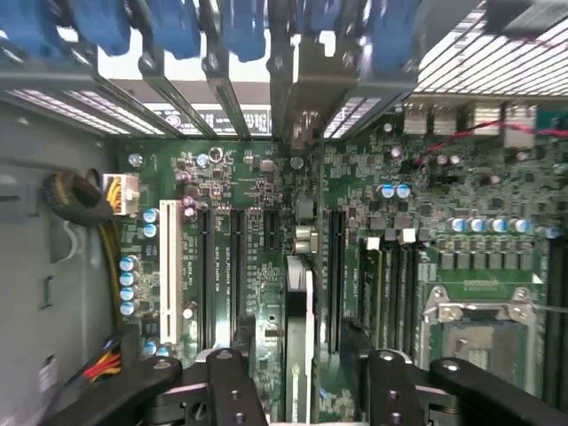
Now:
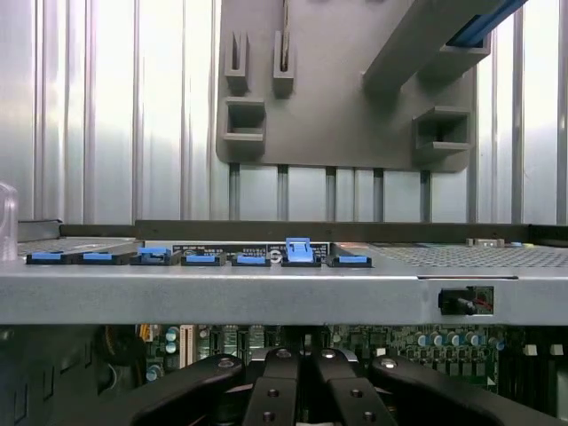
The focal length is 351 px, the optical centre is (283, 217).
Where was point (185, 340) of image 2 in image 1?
[166, 219]
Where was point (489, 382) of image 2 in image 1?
[535, 281]
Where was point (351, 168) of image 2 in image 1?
hidden
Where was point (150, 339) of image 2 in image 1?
[122, 212]
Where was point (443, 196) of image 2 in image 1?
hidden
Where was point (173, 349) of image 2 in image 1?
[152, 232]
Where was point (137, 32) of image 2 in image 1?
out of view
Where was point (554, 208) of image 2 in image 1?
out of view
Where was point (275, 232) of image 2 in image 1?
hidden
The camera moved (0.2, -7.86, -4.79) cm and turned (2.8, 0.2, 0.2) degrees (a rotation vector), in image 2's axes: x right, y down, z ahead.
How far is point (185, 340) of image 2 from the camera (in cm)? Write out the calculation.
Match in image 1: (166, 219)
Lens distortion: small
Without the rotation = (166, 219) rotated by (-2.8, -0.2, -0.2) degrees = (164, 237)
Parallax in y = 237 - 340 = -103 px
Pixels from centre = 237 - 217 = 20 px
Depth = (focal length * move down - pixels from centre * move ahead) / parallax = (351 * (-7.86) - 20 * (-4.79)) / (-103) = (-2758.86 - (-95.8)) / (-103) = -2663.06 / (-103) = 25.9 cm
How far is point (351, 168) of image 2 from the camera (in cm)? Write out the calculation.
Match in image 1: hidden, so can't triangulate
Estimated depth ~ 29.0 cm
